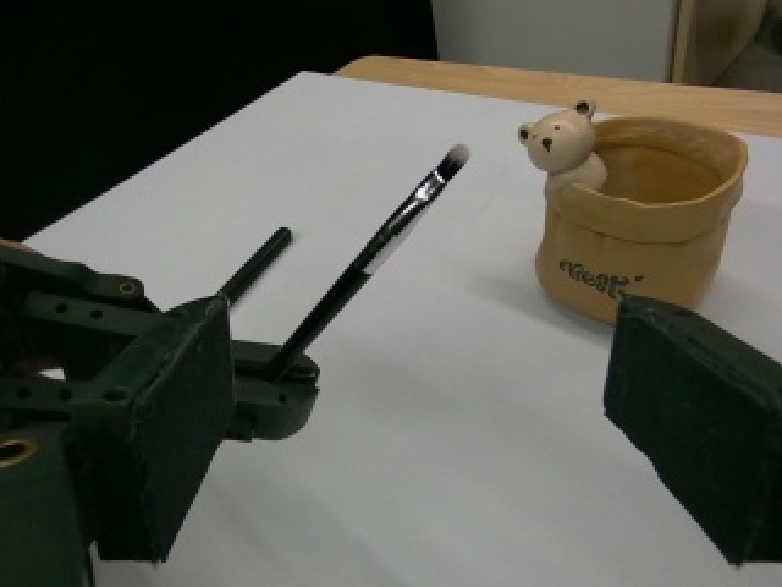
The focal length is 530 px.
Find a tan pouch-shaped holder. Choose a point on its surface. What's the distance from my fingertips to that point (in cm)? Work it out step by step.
Where the fingertips would meet: at (414, 324), depth: about 11.2 cm
Tan pouch-shaped holder: at (634, 236), depth: about 21.5 cm
Forward = object depth - fingertip depth = 21.5 - 11.2 = 10.3 cm
Right of the fingertips: about 9.7 cm
Down from the fingertips: about -3.0 cm
Distance = sqrt(forward^2 + right^2 + down^2) = sqrt(10.3^2 + 9.7^2 + (-3.0)^2) = 14.5 cm
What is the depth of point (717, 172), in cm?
22.9
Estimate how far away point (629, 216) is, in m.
0.210
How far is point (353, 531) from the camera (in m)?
0.220
